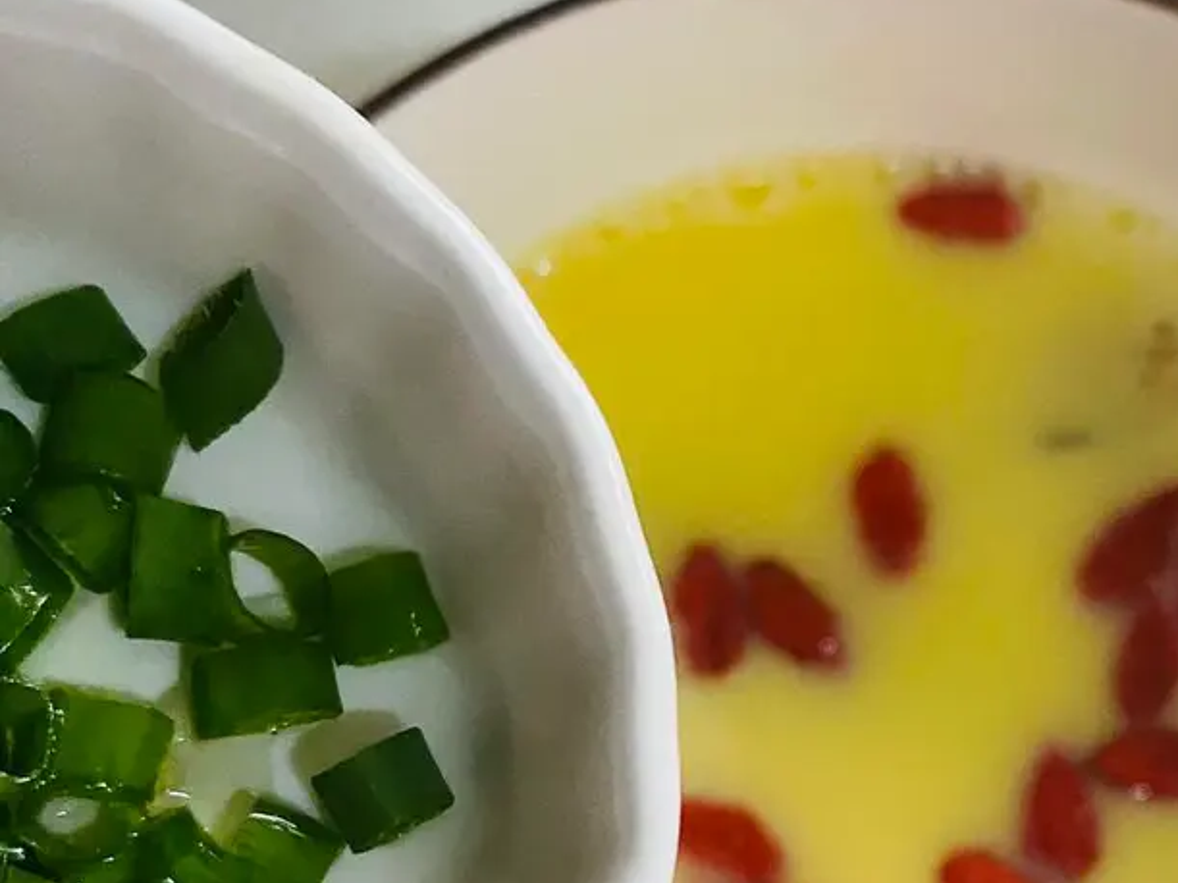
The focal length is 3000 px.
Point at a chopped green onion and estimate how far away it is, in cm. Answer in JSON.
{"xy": [220, 361], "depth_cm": 19.4}
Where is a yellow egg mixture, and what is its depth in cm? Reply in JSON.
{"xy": [957, 737], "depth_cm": 24.6}
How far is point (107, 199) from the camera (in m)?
0.193
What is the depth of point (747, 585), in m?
0.245
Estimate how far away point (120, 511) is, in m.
0.195
